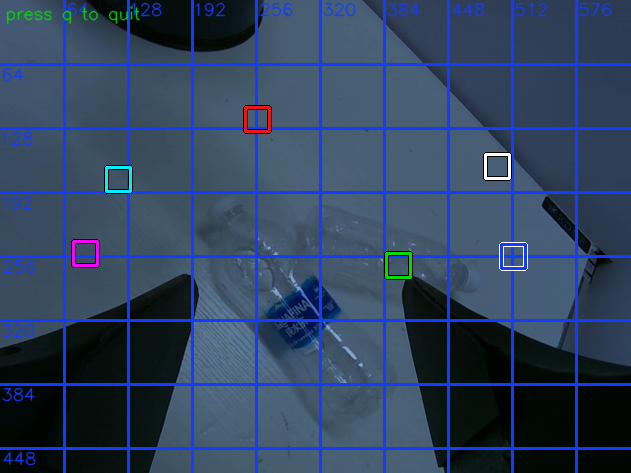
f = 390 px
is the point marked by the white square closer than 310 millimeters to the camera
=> No
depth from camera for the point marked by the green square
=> 453 millimeters
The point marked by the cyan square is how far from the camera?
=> 360 millimeters
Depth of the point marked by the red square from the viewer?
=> 453 millimeters
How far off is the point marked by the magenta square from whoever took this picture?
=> 325 millimeters
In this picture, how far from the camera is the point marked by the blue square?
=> 547 millimeters
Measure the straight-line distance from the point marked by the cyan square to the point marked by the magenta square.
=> 79 millimeters
